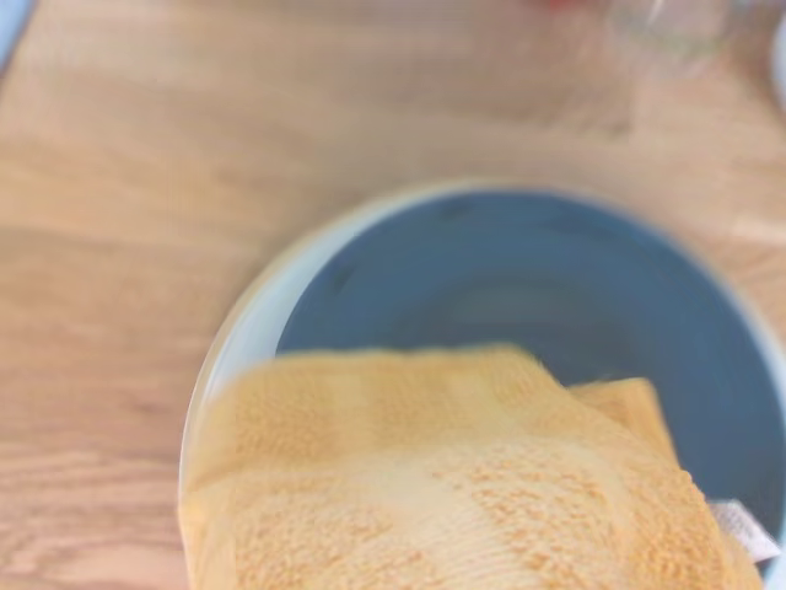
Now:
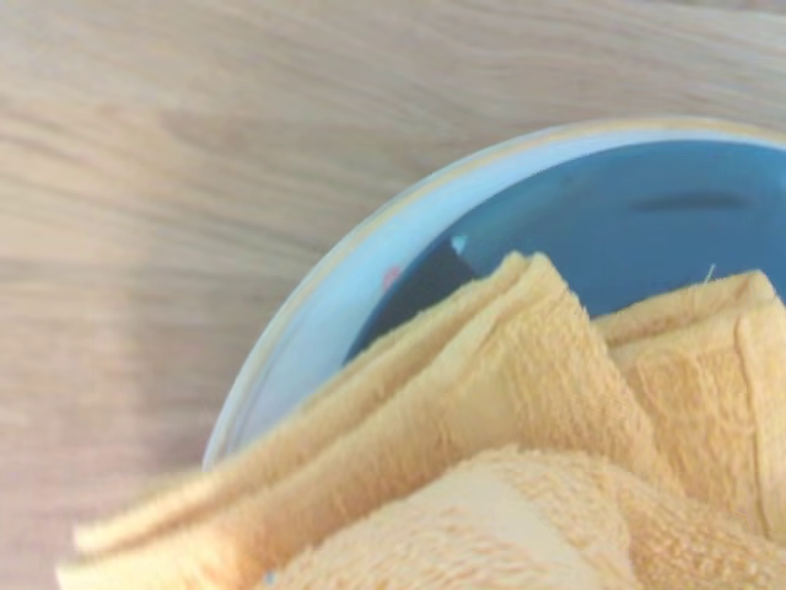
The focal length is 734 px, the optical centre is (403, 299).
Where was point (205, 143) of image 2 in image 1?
[235, 172]
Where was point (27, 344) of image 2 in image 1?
[110, 279]
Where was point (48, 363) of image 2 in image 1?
[121, 291]
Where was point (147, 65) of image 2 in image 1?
[206, 127]
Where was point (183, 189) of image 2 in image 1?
[218, 198]
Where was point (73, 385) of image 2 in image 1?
[134, 305]
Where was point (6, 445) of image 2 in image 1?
[88, 337]
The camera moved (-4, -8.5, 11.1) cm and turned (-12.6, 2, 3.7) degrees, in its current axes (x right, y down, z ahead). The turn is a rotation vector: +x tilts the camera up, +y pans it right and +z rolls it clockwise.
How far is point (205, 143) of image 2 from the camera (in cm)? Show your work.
Match in image 1: (235, 172)
Lens distortion: small
Corrected for the turn = (235, 172) rotated by (12.6, -2, -3.7) degrees = (182, 7)
Disparity in y = 7 − 143 = -136 px
Pixels from centre = 7 − 299 = -292 px
Depth = (focal length × move down − pixels from centre × move ahead) ÷ disparity = (734 × (-8.5) − (-292) × 11.1) ÷ (-136) = (-6239 − (-3241.2)) ÷ (-136) = -2997.8 ÷ (-136) = 22.0 cm
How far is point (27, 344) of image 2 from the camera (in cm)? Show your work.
Match in image 1: (110, 279)
Lens distortion: small
Corrected for the turn = (110, 279) rotated by (12.6, -2, -3.7) degrees = (65, 133)
Disparity in y = 133 − 344 = -211 px
Pixels from centre = 133 − 299 = -166 px
Depth = (focal length × move down − pixels from centre × move ahead) ÷ disparity = (734 × (-8.5) − (-166) × 11.1) ÷ (-211) = (-6239 − (-1842.6)) ÷ (-211) = -4396.4 ÷ (-211) = 20.8 cm
